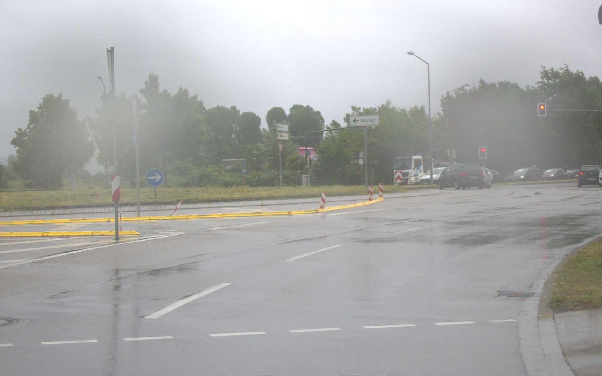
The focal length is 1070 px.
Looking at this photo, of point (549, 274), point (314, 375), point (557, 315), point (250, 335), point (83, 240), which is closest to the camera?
point (314, 375)

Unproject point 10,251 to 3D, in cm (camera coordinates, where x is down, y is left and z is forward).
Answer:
(113, 486, 1810)

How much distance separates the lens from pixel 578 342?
8959 millimetres

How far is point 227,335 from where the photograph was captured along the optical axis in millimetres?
9539

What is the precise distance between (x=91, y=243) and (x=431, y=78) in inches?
1084

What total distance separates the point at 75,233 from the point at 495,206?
1412 centimetres

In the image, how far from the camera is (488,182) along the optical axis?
66.3 meters

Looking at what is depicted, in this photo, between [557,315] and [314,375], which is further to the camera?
[557,315]

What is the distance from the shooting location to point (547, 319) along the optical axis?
10550mm

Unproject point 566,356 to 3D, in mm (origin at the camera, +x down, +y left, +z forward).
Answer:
(1362, -2122, 8532)

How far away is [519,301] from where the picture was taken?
11997 mm

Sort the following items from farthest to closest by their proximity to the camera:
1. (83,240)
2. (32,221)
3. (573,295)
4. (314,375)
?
1. (32,221)
2. (83,240)
3. (573,295)
4. (314,375)

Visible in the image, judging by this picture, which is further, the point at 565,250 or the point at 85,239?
the point at 85,239

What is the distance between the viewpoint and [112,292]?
2078cm

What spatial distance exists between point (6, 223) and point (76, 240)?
19.8 ft

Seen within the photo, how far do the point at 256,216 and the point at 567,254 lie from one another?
12.4 metres

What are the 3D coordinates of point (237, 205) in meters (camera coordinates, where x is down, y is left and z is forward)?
(0.64, 1.91, 33.19)

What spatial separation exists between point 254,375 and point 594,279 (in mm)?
6383

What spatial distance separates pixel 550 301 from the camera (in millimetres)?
11556

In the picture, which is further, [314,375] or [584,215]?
[584,215]

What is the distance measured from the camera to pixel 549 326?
10.2 metres

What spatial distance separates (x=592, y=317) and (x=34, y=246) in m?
12.6

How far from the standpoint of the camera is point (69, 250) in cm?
1837
